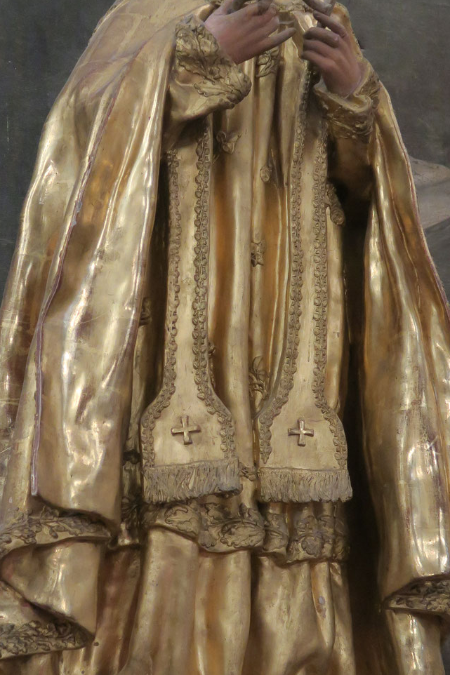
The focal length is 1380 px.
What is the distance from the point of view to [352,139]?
2.87 metres

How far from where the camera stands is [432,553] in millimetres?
2608

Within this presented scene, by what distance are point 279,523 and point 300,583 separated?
0.12 metres

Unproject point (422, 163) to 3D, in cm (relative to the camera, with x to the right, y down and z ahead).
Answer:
(66, -58, 462)

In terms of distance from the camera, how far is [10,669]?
263cm

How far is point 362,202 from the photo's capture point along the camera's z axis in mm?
2989

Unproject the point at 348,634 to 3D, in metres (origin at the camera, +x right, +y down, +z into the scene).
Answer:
(0.24, 0.58, 2.70)

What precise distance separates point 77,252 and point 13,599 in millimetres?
651

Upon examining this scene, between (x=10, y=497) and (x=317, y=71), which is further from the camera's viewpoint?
(x=317, y=71)

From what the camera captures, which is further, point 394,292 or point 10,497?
point 394,292

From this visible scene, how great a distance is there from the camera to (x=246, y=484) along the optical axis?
8.49 ft

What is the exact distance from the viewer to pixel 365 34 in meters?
4.68

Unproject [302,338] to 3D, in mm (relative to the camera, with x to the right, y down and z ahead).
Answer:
(153, 2, 2724)

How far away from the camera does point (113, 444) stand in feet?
7.98

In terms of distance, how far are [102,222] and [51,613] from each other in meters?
0.74

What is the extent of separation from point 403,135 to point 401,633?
238cm

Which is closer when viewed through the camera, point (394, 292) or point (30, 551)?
point (30, 551)

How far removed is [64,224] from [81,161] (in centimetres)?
14

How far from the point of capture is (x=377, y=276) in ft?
9.47

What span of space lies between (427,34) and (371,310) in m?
2.18

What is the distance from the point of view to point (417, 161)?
15.1 feet
